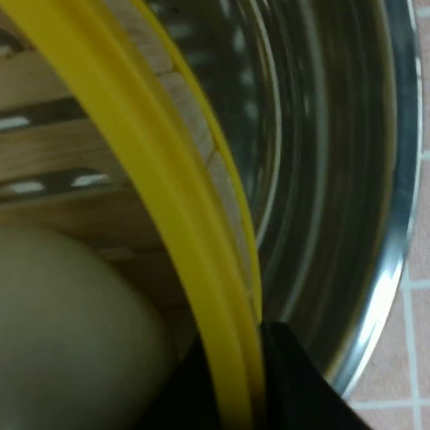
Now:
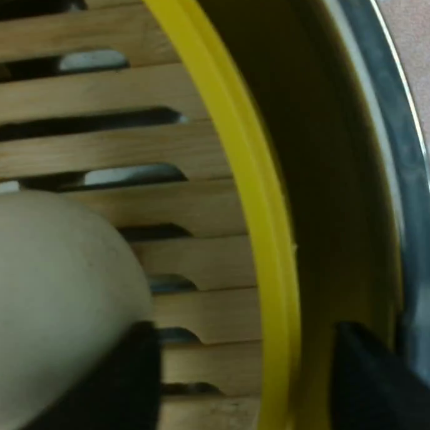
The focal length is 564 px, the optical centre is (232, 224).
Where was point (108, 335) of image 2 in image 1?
moved
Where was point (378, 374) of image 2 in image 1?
on the gripper
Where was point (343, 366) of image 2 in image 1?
on the gripper
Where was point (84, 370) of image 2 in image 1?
on the gripper
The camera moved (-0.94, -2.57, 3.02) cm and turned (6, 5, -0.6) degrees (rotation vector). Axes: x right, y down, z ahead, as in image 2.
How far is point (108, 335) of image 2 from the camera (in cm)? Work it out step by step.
Match in image 1: it moved, so can't triangulate
Depth ~ 10.1 cm
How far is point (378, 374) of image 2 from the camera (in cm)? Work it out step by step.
Match in image 1: it moves with the camera, so can't triangulate
Depth ~ 9.2 cm
